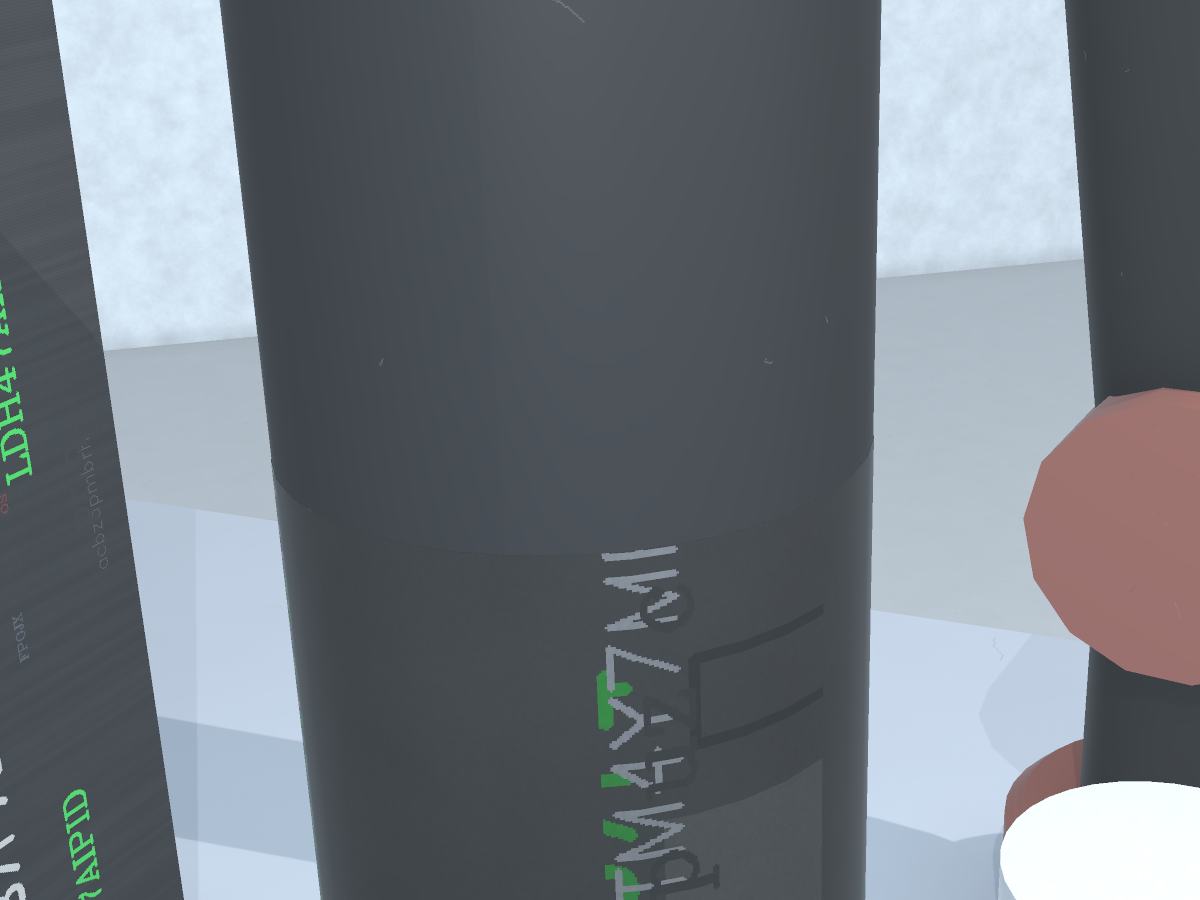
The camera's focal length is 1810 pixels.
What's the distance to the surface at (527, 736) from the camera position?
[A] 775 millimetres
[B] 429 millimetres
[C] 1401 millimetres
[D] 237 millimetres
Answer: D
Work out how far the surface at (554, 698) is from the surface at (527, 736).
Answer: 7 millimetres
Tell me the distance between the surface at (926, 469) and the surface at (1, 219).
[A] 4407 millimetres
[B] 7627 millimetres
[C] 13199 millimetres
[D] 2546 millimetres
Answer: D
